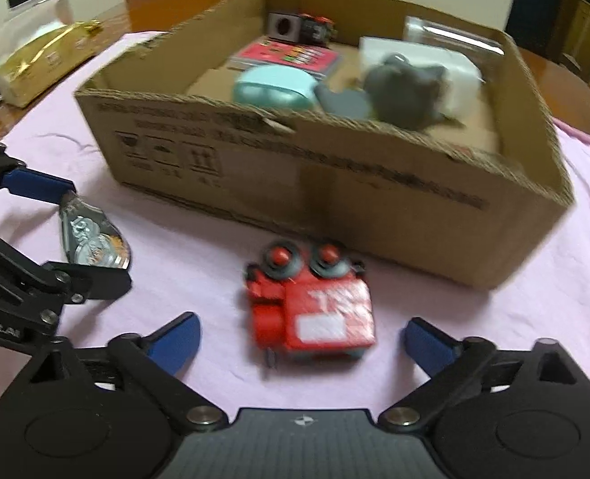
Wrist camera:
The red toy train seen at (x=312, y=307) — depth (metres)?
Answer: The red toy train seen at (x=312, y=307) appears at a camera distance of 0.13 metres.
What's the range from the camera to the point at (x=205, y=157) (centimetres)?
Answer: Relative to the camera, the point at (x=205, y=157) sits at a depth of 15 centimetres.
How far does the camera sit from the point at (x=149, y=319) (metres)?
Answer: Relative to the camera, the point at (x=149, y=319) sits at a depth of 0.15 metres.
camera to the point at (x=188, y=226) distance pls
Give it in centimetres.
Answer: In camera coordinates, the point at (x=188, y=226) has a depth of 18 centimetres.
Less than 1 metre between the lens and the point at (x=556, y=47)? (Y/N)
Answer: N
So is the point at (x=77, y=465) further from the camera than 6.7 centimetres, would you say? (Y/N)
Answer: N
